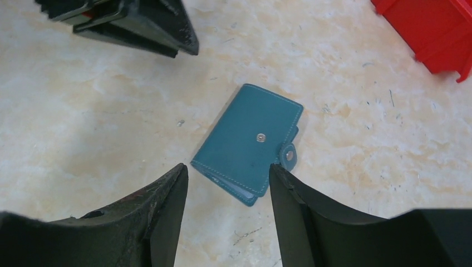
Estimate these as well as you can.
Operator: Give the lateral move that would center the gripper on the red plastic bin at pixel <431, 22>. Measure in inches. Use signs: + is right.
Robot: +10.2
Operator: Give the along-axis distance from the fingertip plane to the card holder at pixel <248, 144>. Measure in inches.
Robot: 2.4
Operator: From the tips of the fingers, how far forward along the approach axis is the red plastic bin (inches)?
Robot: 9.1
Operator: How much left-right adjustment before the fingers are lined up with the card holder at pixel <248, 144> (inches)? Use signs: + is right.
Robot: +0.6
